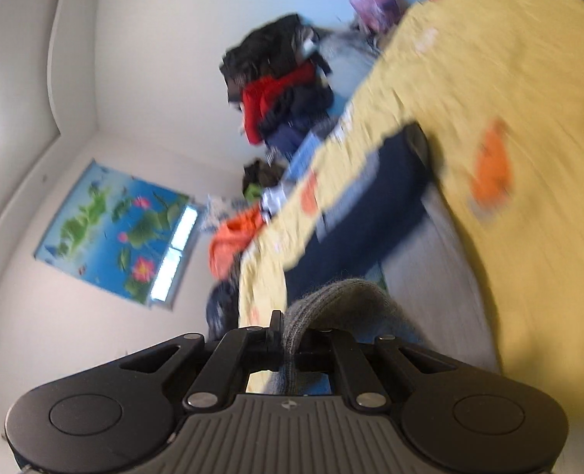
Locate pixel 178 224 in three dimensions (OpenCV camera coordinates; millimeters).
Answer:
(-1103, -125, 2645)

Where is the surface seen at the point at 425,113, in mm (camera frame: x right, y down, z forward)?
(177, -166, 328)

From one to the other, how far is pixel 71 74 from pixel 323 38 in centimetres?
231.9

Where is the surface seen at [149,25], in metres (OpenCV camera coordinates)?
(-1.214, -1.852, 1.748)

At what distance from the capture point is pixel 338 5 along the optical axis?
1569 mm

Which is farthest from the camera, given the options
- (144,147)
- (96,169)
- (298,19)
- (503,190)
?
(144,147)

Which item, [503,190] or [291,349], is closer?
[291,349]

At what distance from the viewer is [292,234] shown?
719mm

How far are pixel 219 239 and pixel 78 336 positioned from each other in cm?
173.7

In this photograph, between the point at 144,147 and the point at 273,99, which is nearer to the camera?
the point at 273,99

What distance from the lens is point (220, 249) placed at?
4.326 feet

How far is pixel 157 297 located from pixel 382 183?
2381 mm

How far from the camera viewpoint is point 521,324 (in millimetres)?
135

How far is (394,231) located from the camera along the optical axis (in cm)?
31.6

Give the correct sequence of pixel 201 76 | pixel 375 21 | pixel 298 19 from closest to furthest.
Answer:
pixel 375 21 < pixel 298 19 < pixel 201 76

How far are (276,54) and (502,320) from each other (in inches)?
77.54

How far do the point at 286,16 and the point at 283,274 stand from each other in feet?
6.574

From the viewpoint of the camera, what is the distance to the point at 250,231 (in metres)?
1.186

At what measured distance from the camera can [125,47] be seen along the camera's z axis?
6.260 feet

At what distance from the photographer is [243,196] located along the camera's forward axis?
10.103 feet

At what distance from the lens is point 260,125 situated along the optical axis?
70.13 inches

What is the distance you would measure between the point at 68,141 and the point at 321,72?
2.685 m

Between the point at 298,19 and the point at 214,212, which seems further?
the point at 214,212
